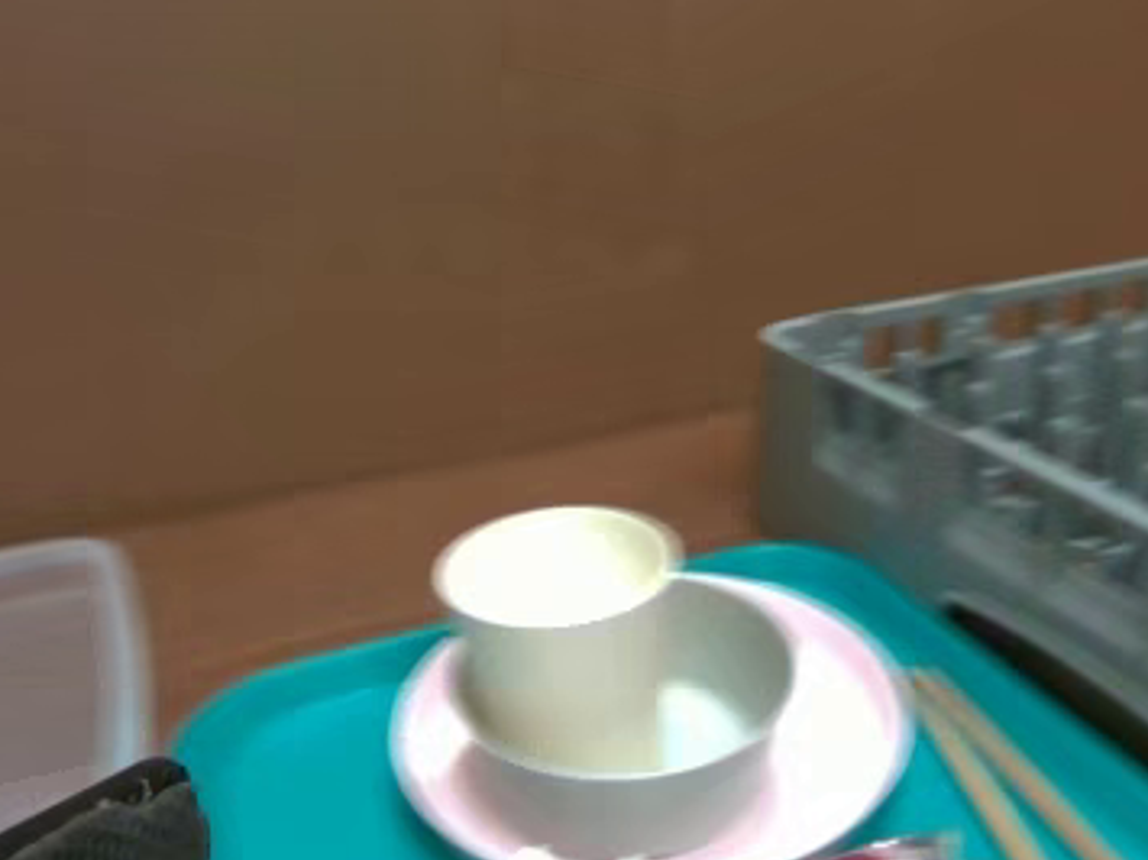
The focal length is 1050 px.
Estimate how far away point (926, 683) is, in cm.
43.0
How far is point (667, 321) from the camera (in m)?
0.676
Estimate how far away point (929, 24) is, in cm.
68.9
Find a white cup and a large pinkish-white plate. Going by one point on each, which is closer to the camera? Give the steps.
White cup: at (554, 577), depth ≈ 35.0 cm
Large pinkish-white plate: at (842, 735), depth ≈ 38.7 cm
Comparison: 35.0 < 38.7
Answer: white cup
